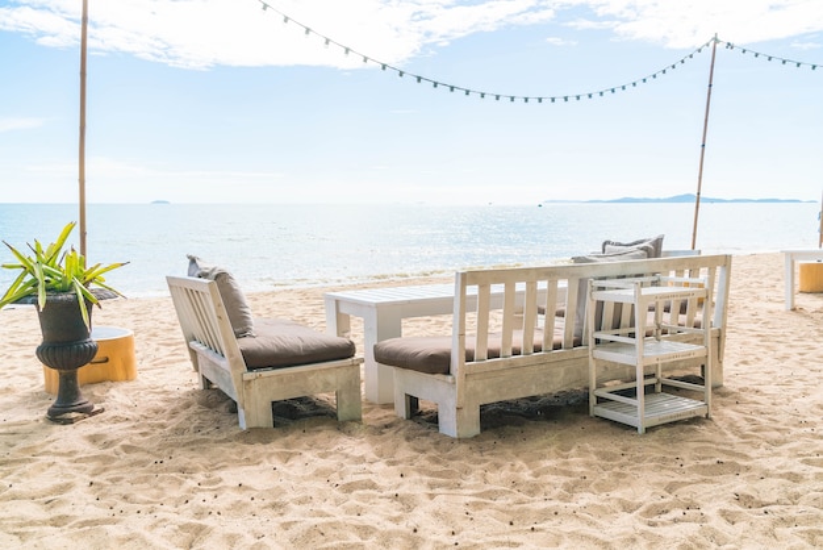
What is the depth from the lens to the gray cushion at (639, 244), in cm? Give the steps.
Edges: (601, 246), (663, 246)
True size across the view: about 36.7 cm
Size in pixels = 663 - 601 = 62 px
Focal length: about 720 px
Depth = focal length * true size / size in pixels = 720 * 36.7 / 62 = 426.2 cm
